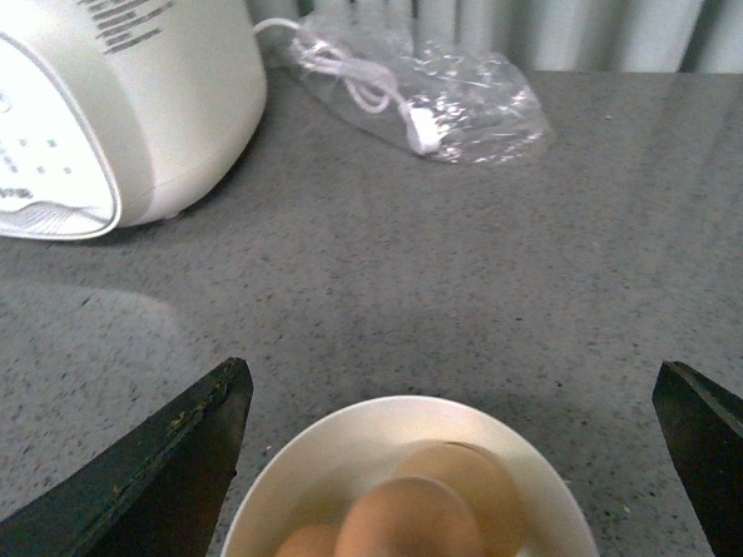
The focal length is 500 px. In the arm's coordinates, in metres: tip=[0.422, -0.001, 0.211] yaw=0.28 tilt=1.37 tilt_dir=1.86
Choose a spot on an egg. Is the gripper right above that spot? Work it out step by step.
Egg: at (410, 516)
Where the gripper would land: (443, 487)
Error right in the picture ≈ -0.009 m
Error up in the picture ≈ -0.008 m
Picture right, in the arm's axes = (cos(yaw), sin(yaw)) = (cos(0.28), sin(0.28)) = (0.961, 0.276)
Picture up, in the arm's axes = (-sin(yaw), cos(yaw)) = (-0.276, 0.961)
Move = error right × picture right + error up × picture up = -0.009 × (0.961, 0.276) + (-0.008) × (-0.276, 0.961) = (-0.006, -0.010) m
Goal = tip + move = (0.422, -0.001) + (-0.006, -0.010) = (0.416, -0.011) m
Length of the move = √((-0.006)² + (-0.010)²) = 0.012 m
Lined up (within 0.02 m)? 0.012 < 0.02, so yes
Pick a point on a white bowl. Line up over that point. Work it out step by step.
White bowl: at (346, 453)
Where the gripper would land: (443, 487)
Error right in the picture ≈ -0.035 m
Error up in the picture ≈ 0.033 m
Picture right, in the arm's axes = (cos(yaw), sin(yaw)) = (cos(0.28), sin(0.28)) = (0.961, 0.276)
Picture up, in the arm's axes = (-sin(yaw), cos(yaw)) = (-0.276, 0.961)
Move = error right × picture right + error up × picture up = -0.035 × (0.961, 0.276) + 0.033 × (-0.276, 0.961) = (-0.043, 0.022) m
Goal = tip + move = (0.422, -0.001) + (-0.043, 0.022) = (0.379, 0.021) m
Length of the move = √((-0.043)² + 0.022²) = 0.048 m
Lined up before the move (within 0.02 m)? 0.048 ≥ 0.02, so no
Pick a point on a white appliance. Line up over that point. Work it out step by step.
White appliance: at (134, 86)
Where the gripper would land: (443, 487)
Error right in the picture ≈ -0.150 m
Error up in the picture ≈ 0.195 m
Picture right, in the arm's axes = (cos(yaw), sin(yaw)) = (cos(0.28), sin(0.28)) = (0.961, 0.276)
Picture up, in the arm's axes = (-sin(yaw), cos(yaw)) = (-0.276, 0.961)
Move = error right × picture right + error up × picture up = -0.150 × (0.961, 0.276) + 0.195 × (-0.276, 0.961) = (-0.198, 0.146) m
Goal = tip + move = (0.422, -0.001) + (-0.198, 0.146) = (0.224, 0.145) m
Length of the move = √((-0.198)² + 0.146²) = 0.246 m
Lined up before the move (within 0.02 m)? 0.246 ≥ 0.02, so no
